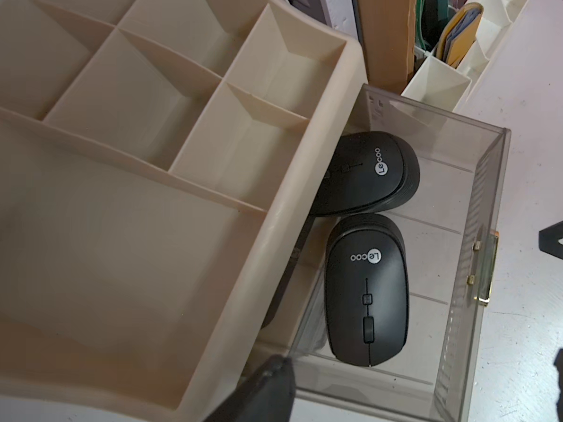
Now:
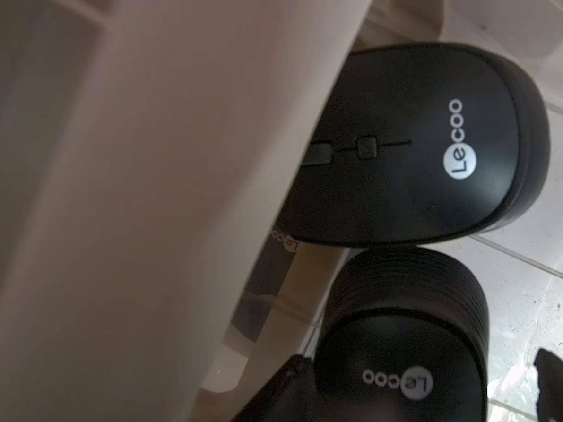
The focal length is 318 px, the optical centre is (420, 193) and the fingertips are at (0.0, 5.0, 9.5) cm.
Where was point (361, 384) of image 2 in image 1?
[350, 262]
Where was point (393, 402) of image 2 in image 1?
[365, 267]
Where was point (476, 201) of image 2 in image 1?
[389, 183]
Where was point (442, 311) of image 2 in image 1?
[381, 229]
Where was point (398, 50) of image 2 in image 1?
[356, 134]
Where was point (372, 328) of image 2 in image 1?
[351, 237]
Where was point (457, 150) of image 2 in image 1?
[380, 164]
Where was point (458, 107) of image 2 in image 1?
[378, 150]
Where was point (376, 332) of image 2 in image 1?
[353, 239]
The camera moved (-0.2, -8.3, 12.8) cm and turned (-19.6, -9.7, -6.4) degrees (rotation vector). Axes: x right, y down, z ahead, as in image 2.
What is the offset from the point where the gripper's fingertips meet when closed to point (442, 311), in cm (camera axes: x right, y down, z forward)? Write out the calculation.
Match in image 1: (381, 229)
Lens distortion: small
With the camera's turn undone = (381, 229) rotated by (19.6, 9.7, 6.4) degrees = (438, 117)
Shift in y = 117 - 311 = -194 px
Pixels from centre = 117 - 193 = -76 px
Depth = (focal length * move down - pixels from centre * move ahead) / shift = (318 * (-8.3) - (-76) * 12.8) / (-194) = (-2639.4 - (-972.8)) / (-194) = -1666.6 / (-194) = 8.6 cm
Right of the camera ≈ 0.6 cm
Down from the camera ≈ 3.0 cm
Offset = (right, down, depth) - fingertips = (0.6, 3.0, 8.6) - (0.0, 5.0, 9.5) = (0.6, -2.0, -0.9) cm
Between the fingers? no
